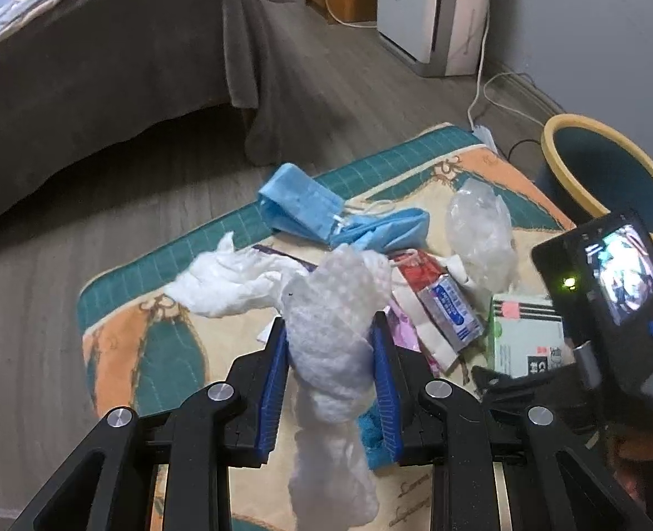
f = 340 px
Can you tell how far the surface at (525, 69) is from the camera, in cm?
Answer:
81.5 cm.
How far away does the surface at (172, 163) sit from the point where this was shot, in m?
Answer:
0.757 m.
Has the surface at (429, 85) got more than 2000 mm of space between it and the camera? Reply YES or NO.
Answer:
NO.
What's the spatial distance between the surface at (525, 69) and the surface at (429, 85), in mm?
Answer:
334 mm.
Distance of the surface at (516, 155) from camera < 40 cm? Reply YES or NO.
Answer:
NO.
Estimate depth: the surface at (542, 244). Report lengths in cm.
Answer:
13.7 cm.
